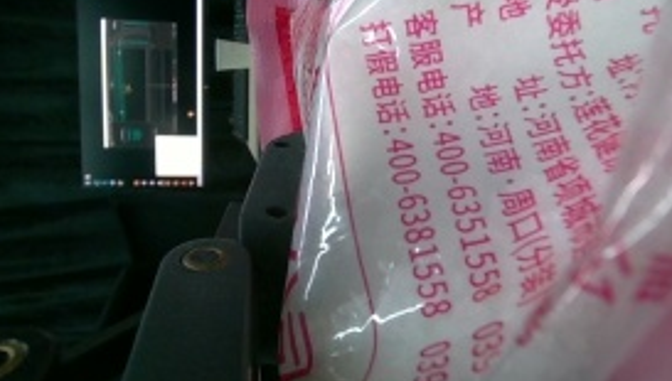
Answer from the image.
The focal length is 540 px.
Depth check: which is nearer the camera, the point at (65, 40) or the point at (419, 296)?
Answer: The point at (419, 296)
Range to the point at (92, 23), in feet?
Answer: 5.7 feet
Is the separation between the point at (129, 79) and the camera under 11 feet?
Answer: Yes
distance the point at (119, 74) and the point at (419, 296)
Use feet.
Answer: 6.2 feet
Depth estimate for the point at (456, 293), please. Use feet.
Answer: 0.3 feet
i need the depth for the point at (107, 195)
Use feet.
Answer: 6.0 feet
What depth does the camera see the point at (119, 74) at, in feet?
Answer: 5.8 feet
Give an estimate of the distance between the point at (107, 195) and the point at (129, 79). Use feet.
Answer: 1.3 feet
